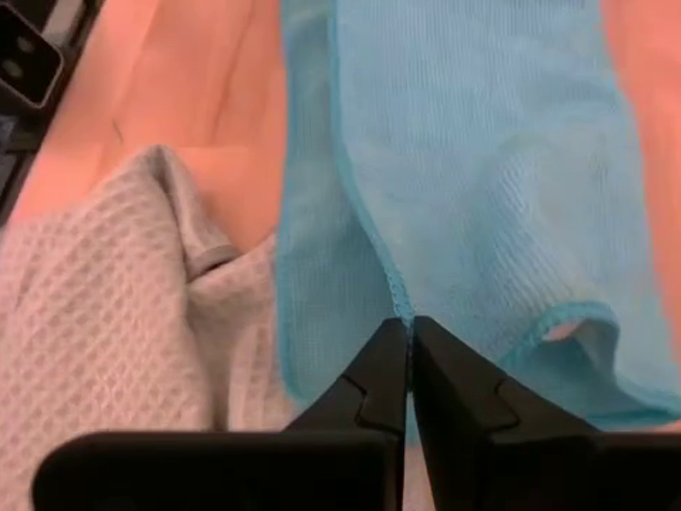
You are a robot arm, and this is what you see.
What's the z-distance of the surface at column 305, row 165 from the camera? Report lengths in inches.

About 8 inches

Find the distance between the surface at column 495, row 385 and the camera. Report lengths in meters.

About 0.07 meters

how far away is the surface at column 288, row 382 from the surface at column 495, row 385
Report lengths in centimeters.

About 11 centimeters

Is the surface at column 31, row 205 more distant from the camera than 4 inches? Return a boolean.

True

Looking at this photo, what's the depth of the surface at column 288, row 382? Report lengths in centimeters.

About 17 centimeters

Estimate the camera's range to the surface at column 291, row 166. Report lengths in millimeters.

About 214 millimeters

